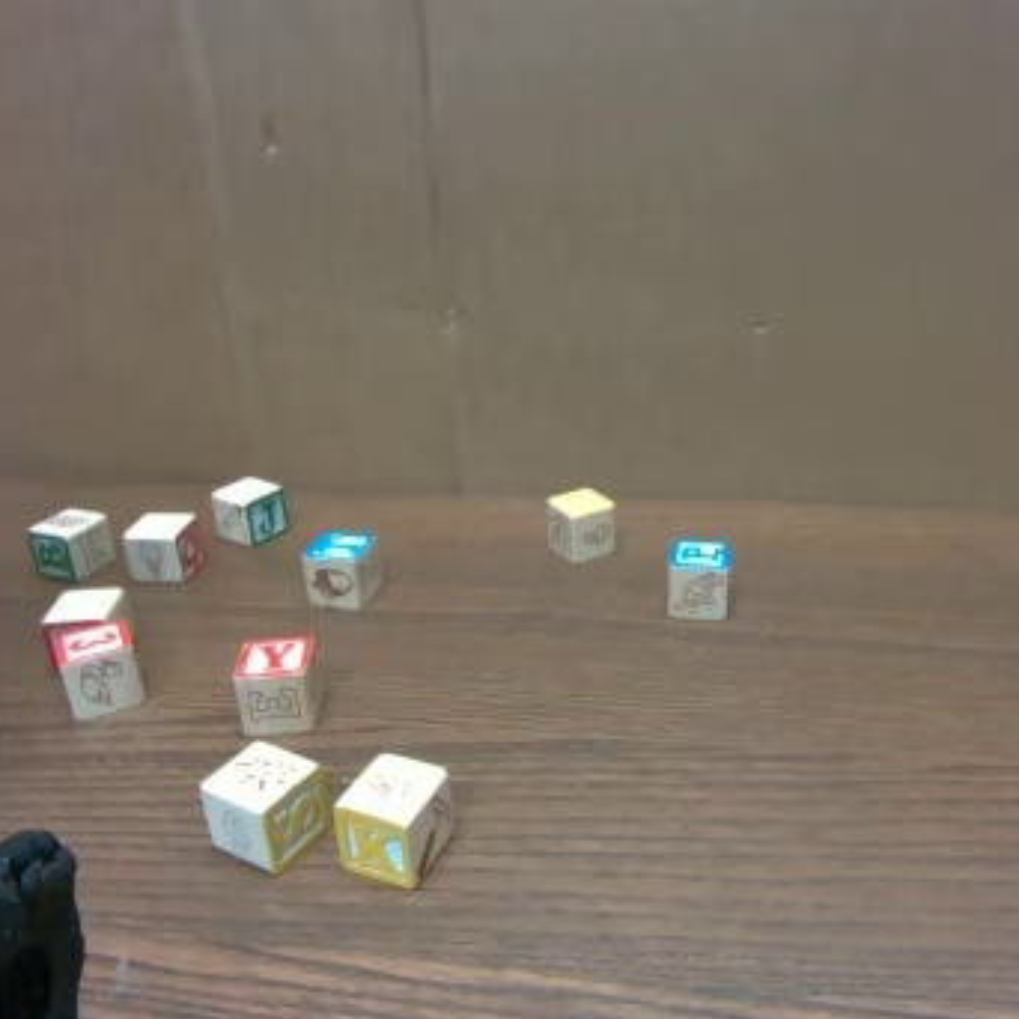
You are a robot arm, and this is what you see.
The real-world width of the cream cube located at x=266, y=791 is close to 4.4 centimeters.
